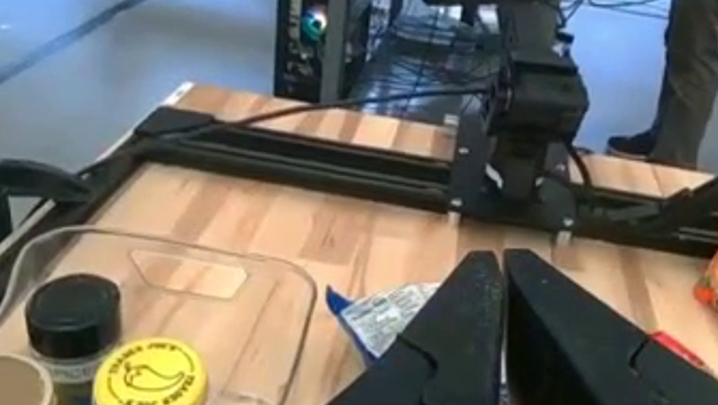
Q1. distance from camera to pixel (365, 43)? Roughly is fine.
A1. 8 feet

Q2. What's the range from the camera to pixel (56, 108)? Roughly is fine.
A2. 9 feet

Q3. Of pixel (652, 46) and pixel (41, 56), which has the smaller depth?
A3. pixel (41, 56)

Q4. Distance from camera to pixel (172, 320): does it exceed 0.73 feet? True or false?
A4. true

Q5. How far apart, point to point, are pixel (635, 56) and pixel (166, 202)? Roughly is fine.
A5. 11 feet

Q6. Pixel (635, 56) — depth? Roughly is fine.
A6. 11 feet

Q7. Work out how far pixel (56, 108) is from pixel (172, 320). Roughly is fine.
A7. 8 feet

